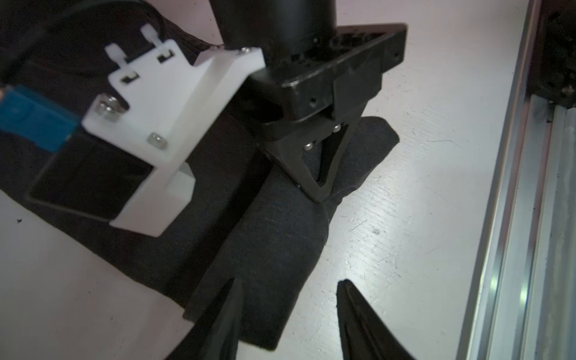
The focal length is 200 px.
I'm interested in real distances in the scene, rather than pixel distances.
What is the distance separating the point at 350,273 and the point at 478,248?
5.32 inches

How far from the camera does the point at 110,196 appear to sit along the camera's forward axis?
74 mm

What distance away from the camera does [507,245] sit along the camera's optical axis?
205mm

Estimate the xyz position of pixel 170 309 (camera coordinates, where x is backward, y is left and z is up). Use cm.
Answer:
(-17.5, 10.2, -10.7)

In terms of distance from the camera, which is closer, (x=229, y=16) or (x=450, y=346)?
(x=229, y=16)

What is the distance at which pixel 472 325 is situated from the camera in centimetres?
18.7

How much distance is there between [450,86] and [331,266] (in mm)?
246

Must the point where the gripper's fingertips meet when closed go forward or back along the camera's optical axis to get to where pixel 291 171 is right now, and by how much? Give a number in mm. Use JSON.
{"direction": "forward", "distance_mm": 29}

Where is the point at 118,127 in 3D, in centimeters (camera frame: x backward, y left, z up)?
(-7.0, 5.9, 1.6)

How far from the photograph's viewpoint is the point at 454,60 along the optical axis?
0.831 ft

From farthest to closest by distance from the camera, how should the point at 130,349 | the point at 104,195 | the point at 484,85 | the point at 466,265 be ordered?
the point at 484,85 > the point at 466,265 > the point at 130,349 > the point at 104,195

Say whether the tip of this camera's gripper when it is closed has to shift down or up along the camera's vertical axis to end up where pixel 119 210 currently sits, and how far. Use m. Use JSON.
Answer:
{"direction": "up", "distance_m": 0.039}

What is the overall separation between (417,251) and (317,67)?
0.199m

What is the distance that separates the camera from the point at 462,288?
19.4 centimetres

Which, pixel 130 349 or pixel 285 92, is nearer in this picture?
pixel 285 92

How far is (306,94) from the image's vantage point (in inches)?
3.11

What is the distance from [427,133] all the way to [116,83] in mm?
271

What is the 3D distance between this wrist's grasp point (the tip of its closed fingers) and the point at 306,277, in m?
0.045

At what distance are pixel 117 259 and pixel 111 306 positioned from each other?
0.044m

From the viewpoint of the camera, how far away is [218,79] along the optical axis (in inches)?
3.02

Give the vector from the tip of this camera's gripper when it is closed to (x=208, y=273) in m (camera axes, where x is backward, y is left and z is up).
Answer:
(-0.021, 0.046, -0.002)

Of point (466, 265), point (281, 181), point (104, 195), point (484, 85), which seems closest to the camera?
point (104, 195)

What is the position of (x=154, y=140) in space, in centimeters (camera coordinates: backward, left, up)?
(-7.6, 5.1, 1.3)

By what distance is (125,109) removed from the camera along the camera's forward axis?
0.074 m

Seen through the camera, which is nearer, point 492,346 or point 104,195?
point 104,195

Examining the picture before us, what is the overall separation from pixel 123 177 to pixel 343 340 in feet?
0.354

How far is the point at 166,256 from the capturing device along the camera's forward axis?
0.170 m
